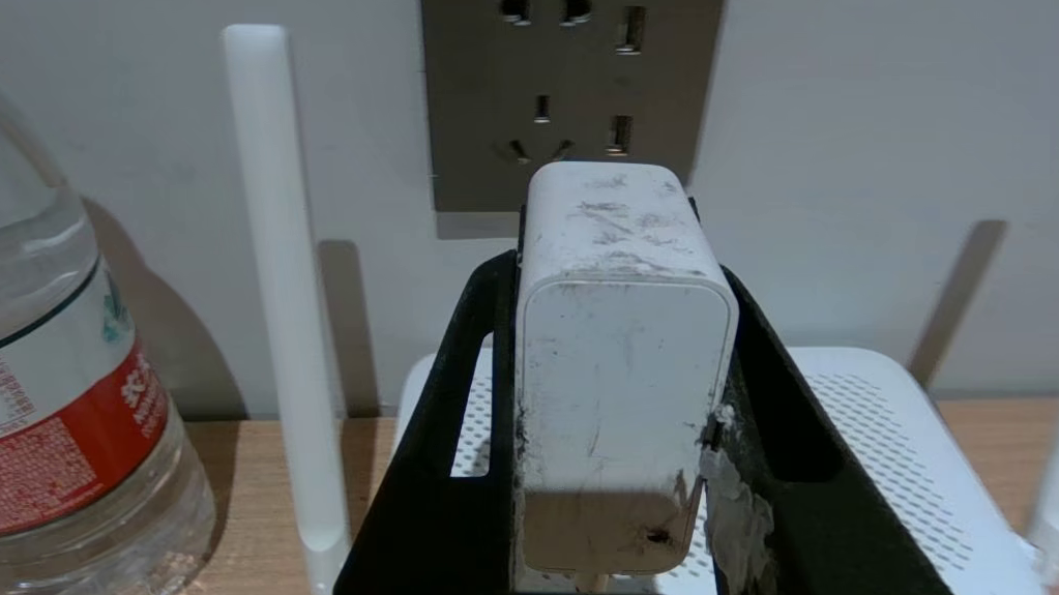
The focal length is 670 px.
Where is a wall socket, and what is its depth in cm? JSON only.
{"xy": [571, 7], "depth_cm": 19.4}
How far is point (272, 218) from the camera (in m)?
0.164
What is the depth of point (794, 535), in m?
0.070
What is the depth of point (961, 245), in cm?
26.8
